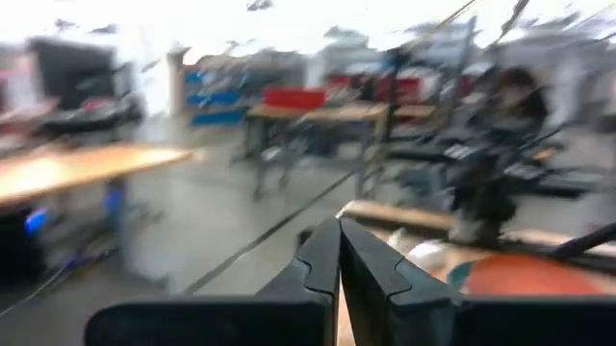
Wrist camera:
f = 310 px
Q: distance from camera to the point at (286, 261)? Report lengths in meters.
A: Its depth is about 2.24 meters.
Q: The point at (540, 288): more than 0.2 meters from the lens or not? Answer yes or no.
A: yes
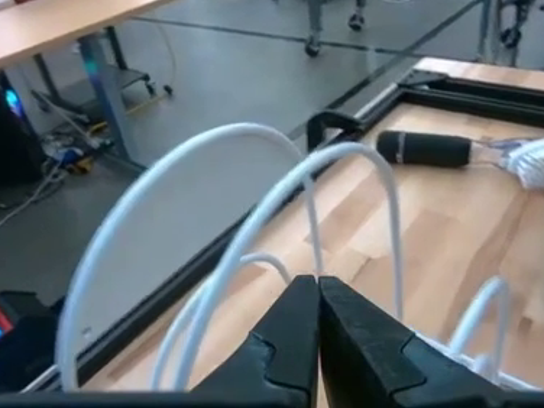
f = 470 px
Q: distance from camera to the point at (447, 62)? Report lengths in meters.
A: Its depth is about 0.80 meters.
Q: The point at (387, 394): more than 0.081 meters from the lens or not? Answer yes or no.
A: no
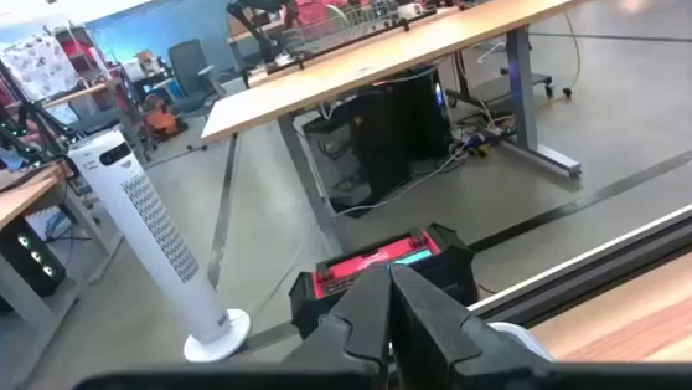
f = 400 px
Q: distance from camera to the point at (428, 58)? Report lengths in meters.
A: Its depth is about 1.53 meters.
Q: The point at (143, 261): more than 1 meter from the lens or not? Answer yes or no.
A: yes
